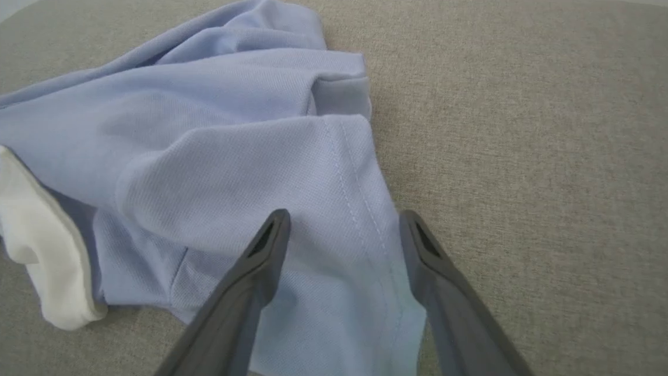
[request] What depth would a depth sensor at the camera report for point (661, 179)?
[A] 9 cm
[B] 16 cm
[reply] B
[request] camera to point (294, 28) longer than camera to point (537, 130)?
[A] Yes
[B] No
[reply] A
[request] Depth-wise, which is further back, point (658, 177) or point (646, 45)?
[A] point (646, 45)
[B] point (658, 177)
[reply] A
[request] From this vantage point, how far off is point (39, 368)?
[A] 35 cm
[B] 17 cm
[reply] B
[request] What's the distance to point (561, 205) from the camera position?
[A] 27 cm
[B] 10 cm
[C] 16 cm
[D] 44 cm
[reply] C
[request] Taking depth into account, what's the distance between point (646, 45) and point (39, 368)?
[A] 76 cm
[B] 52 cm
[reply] B
